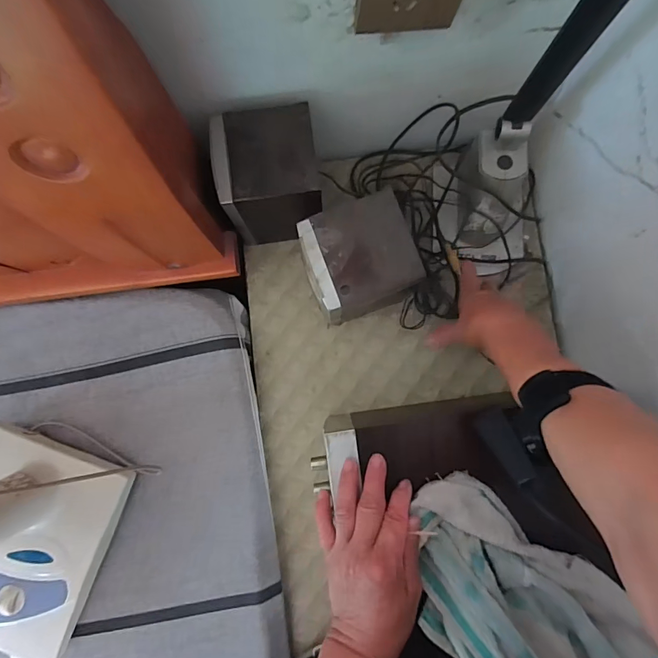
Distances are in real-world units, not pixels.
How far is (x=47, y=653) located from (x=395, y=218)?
0.592 meters

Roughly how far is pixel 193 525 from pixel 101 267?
31.6cm

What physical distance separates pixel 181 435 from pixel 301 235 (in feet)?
0.903

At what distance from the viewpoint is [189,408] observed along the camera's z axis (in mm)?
487

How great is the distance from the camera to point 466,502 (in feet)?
1.155

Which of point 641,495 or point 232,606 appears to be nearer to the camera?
point 641,495

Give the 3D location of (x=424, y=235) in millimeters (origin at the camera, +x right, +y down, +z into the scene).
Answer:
(126, -123, 540)

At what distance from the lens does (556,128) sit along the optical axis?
0.495m

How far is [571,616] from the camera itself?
0.330 metres

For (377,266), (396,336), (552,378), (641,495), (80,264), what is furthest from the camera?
(396,336)

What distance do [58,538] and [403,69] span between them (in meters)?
0.620

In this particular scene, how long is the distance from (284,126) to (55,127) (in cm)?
23.6

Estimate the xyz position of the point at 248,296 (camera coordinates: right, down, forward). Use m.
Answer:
(-0.107, -0.043, 0.547)

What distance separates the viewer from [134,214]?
1.117ft

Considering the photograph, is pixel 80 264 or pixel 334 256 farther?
pixel 80 264

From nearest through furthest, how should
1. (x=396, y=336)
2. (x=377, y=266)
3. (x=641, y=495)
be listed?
(x=641, y=495) < (x=377, y=266) < (x=396, y=336)

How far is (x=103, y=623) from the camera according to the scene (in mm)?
466

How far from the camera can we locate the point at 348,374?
21.20 inches

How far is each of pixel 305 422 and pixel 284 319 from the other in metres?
0.137

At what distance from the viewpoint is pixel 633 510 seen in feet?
0.731

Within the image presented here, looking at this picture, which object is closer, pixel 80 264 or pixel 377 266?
pixel 377 266

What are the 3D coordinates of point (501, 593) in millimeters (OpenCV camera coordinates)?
(140, 216, 334)

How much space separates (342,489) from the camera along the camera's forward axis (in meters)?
0.358
